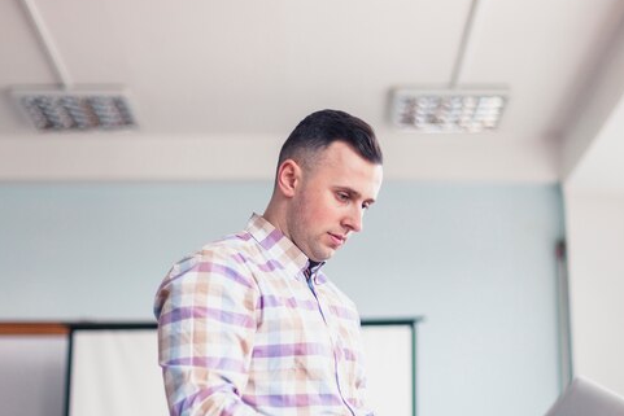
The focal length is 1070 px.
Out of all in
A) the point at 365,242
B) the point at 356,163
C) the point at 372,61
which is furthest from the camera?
the point at 365,242

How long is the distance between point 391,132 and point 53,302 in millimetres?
1707

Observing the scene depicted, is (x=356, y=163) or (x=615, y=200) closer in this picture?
(x=356, y=163)

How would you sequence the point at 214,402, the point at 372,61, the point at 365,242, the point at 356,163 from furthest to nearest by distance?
the point at 365,242 > the point at 372,61 > the point at 356,163 > the point at 214,402

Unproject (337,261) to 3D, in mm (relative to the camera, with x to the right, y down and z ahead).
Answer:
(117, 239, 4822)

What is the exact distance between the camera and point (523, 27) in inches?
152

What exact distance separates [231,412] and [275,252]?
0.33m

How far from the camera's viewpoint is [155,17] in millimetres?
3808

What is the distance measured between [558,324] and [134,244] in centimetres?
195

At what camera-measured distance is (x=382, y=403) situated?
4.41m

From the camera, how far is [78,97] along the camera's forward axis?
4.42m

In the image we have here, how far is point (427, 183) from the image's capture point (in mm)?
4953

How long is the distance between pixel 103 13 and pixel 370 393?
1.85m

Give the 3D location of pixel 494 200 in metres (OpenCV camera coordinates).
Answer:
(0.84, -0.04, 4.92)

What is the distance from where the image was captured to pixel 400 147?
16.1ft

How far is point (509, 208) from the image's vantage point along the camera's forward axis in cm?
491

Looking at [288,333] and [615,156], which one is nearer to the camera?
[288,333]

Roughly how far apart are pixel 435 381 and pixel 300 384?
337 centimetres

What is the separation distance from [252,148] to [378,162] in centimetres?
334

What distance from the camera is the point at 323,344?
1475 mm

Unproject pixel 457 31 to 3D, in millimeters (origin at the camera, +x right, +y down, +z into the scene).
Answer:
(525, -637, 3897)

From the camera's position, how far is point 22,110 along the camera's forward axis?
4586 mm

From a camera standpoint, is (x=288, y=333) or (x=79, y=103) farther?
(x=79, y=103)
